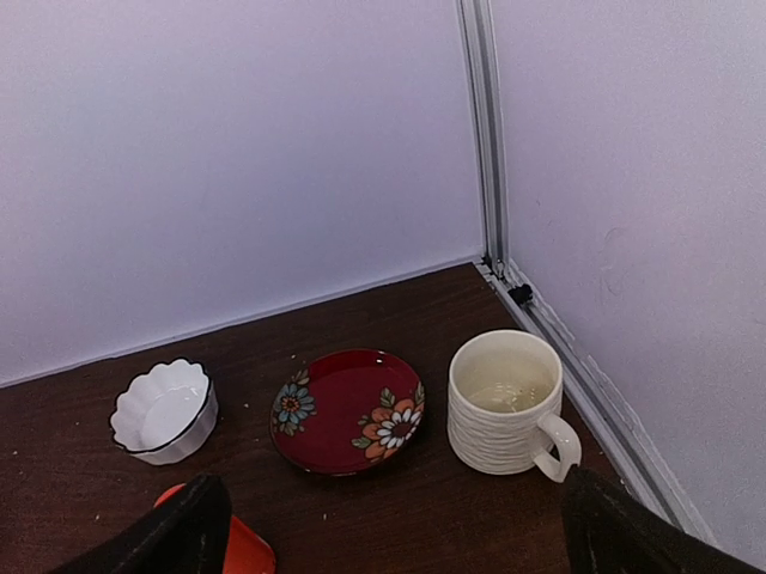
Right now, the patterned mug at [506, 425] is 20.4 centimetres from the gripper tips.
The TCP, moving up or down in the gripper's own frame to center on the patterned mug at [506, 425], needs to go 11.5 centimetres down.
